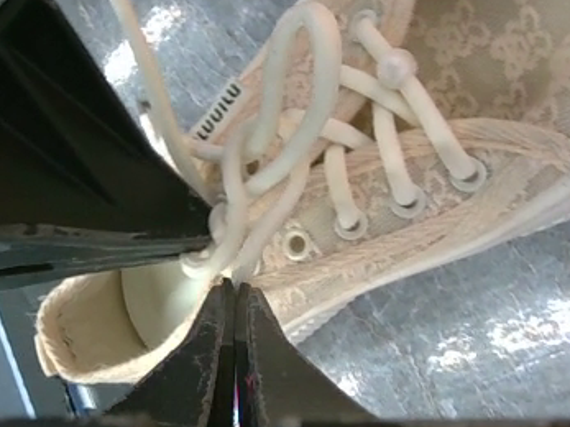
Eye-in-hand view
gripper has to go left to reach the shoe seen at (x=542, y=30)? Reply YES or NO. -> NO
Compute the distance along the gripper's forward axis from the finger tips to the shoe seen at (x=542, y=30). -> 48 mm
